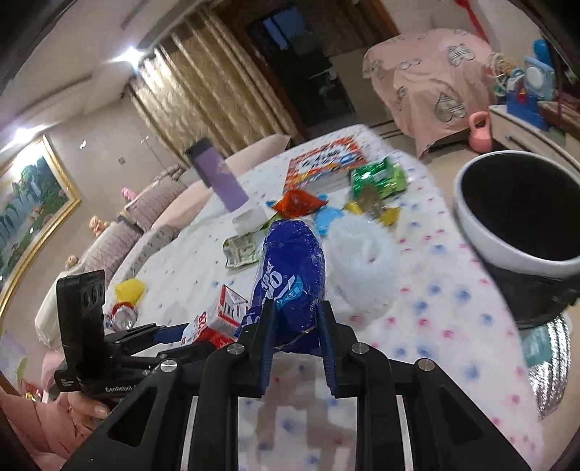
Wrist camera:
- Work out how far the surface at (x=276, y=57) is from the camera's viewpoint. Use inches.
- 96.6 inches
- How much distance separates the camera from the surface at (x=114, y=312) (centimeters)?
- 37.4 centimeters
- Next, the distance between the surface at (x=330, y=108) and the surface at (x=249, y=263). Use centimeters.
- 350.5 centimeters
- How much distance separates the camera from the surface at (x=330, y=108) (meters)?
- 2.972 meters
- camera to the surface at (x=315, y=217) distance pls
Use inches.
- 12.5 inches
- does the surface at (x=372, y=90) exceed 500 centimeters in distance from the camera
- No
